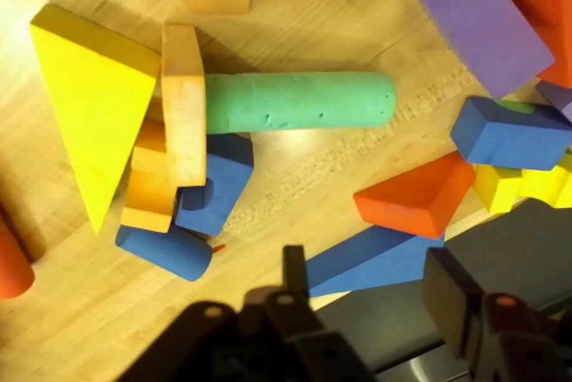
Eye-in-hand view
<question>To move the red block near [408, 205] farther from the frame's centre, would a left or right pan of the camera help?</question>
<answer>left</answer>
<question>If a tool sweeps the blue block near [515, 134] leftward in the camera image, does the blue block near [515, 134] get closer to the green cylinder near [258, 102]?</question>
<answer>yes</answer>
<question>Which half of the frame is the worse place to drop a tool that must not touch the red block near [408, 205], right or left?</question>
<answer>right</answer>
<question>If the green cylinder near [258, 102] is pushed straight away from the blue block near [515, 134], which way does the green cylinder near [258, 102] slide in the image, left or right?</question>
<answer>left</answer>
